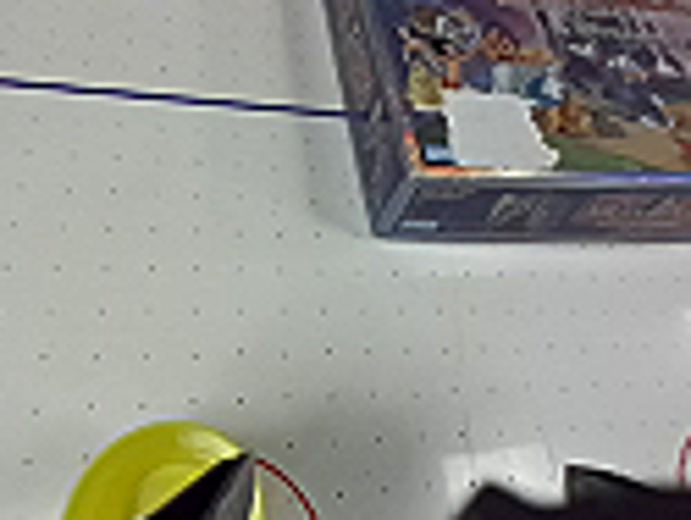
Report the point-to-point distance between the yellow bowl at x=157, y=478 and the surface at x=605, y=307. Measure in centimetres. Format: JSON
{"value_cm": 30.7}
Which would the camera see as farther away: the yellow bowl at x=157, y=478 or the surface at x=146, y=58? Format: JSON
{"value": "surface at x=146, y=58"}
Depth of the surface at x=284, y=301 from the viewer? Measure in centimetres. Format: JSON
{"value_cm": 30.2}
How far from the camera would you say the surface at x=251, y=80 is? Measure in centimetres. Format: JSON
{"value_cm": 37.1}
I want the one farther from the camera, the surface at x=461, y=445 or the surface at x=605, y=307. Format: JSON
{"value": "surface at x=605, y=307"}
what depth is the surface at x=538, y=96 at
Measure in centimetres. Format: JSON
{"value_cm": 33.4}
